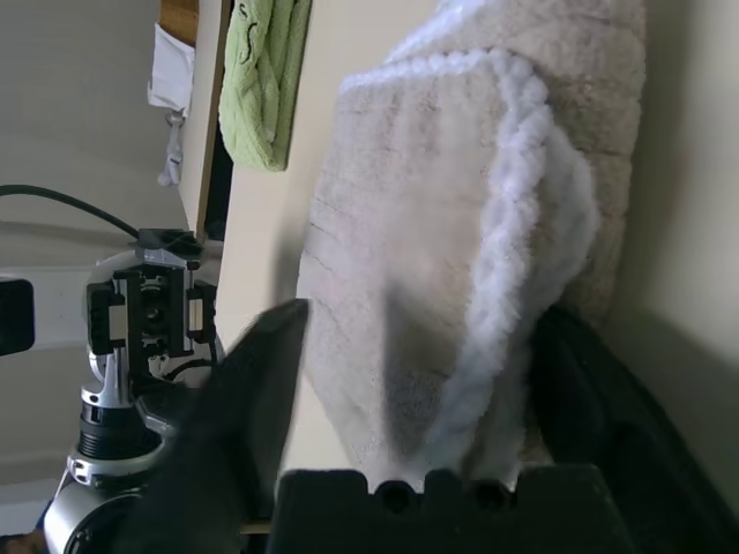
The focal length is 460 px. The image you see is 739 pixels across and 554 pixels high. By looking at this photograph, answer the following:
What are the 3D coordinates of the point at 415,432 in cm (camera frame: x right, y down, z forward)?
(1.2, 3.7, 10.9)

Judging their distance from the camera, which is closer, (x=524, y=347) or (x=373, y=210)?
(x=524, y=347)

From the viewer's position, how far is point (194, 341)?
271mm

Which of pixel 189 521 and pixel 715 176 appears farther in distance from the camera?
pixel 715 176

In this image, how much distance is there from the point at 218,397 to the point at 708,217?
10.6 centimetres

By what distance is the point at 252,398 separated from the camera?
0.079m

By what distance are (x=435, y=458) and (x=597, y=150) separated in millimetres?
76

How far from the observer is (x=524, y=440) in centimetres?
9.9

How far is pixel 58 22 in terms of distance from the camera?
174.6cm

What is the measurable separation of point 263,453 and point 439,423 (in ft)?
0.128

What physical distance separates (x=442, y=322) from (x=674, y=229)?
0.056 metres

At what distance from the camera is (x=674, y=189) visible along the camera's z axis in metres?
0.102

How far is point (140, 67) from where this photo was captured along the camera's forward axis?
1881 mm

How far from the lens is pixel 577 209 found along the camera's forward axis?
0.097 meters

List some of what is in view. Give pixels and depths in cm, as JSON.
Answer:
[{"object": "white-edged folds", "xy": [508, 230], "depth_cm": 9.6}]

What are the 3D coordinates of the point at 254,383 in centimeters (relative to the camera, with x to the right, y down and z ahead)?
(-2.0, 1.9, 8.2)

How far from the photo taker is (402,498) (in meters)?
0.066
